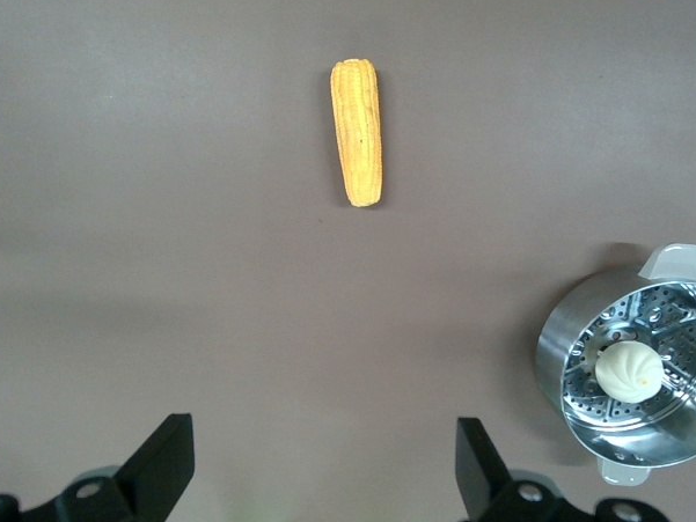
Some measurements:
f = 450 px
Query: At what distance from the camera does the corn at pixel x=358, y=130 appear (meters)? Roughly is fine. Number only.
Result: 0.48
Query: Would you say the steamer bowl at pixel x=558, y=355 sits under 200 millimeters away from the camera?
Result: No.
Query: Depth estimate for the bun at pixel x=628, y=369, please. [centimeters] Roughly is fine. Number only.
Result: 54
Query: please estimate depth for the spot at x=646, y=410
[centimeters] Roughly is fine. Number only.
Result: 60
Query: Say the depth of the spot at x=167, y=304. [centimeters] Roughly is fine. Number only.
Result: 57
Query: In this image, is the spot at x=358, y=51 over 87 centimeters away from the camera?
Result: No.
